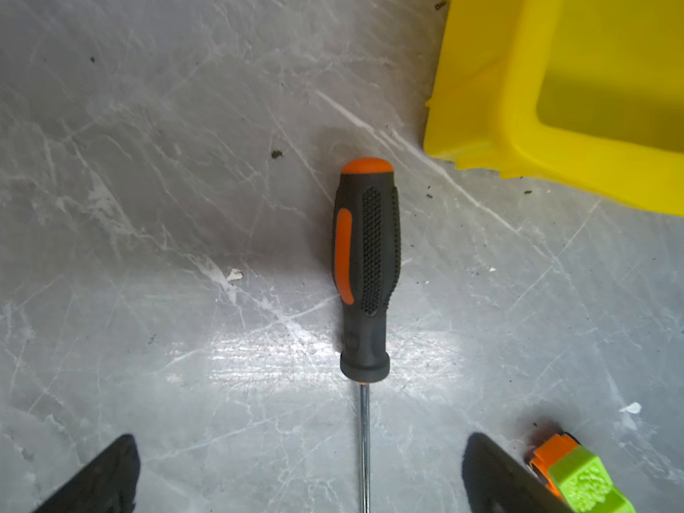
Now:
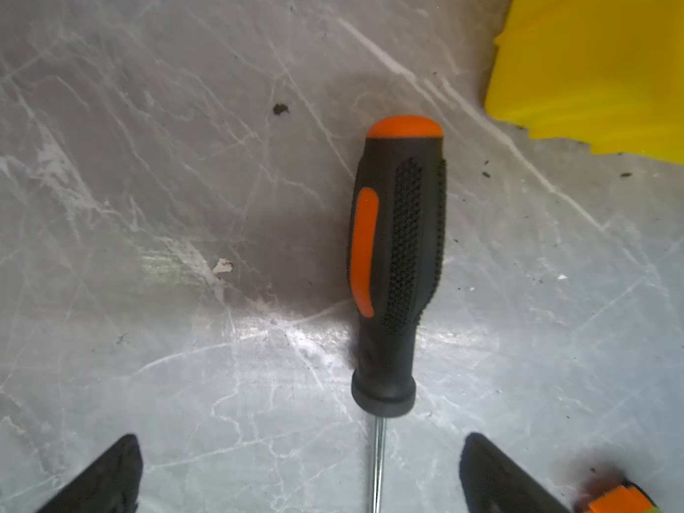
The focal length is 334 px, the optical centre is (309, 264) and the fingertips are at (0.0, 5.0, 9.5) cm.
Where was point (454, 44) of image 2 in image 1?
[399, 106]
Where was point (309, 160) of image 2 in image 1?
[299, 191]
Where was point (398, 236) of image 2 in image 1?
[367, 241]
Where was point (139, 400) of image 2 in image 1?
[165, 392]
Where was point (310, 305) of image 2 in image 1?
[304, 302]
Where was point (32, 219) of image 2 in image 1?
[82, 244]
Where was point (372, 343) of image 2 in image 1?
[353, 323]
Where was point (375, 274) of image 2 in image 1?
[353, 270]
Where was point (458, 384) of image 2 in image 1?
[423, 359]
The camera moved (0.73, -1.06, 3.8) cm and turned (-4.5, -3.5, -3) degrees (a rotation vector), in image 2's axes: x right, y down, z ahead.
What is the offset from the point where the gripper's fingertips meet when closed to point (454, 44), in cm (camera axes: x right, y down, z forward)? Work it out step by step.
Match in image 1: (399, 106)
Lens distortion: small
Without the rotation = (399, 106) rotated by (4.5, 3.5, 3) degrees = (435, 75)
Shift in y = 75 − 44 = 31 px
Pixels from centre = 75 − 264 = -189 px
Depth = (focal length × move down − pixels from centre × move ahead) / shift = (334 × (-1.06) − (-189) × 3.8) / 31 = (-354.04 − (-718.2)) / 31 = 364.16 / 31 = 11.7 cm
Right of the camera ≈ 5.1 cm
Down from the camera ≈ -7.2 cm
Offset = (right, down, depth) − fingertips = (5.1, -7.2, 11.7) − (0.0, 5.0, 9.5) = (5.1, -12.2, 2.2) cm
Is that point where the fingertips would close? no
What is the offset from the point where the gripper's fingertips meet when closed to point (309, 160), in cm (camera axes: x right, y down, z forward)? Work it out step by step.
Match in image 1: (299, 191)
Lens distortion: small
Without the rotation = (299, 191) rotated by (4.5, 3.5, 3) degrees = (324, 163)
Shift in x = 324 − 309 = 15 px
Pixels from centre = 324 − 309 = 15 px
Depth = (focal length × move right − pixels from centre × move ahead) / shift = (334 × 0.73 − 15 × 3.8) / 15 = (243.82 − 57) / 15 = 186.82 / 15 = 12.5 cm
Right of the camera ≈ 0.0 cm
Down from the camera ≈ -3.6 cm
Offset = (right, down, depth) − fingertips = (0.0, -3.6, 12.5) − (0.0, 5.0, 9.5) = (0.0, -8.6, 3.0) cm
Is that point where the fingertips would close? no
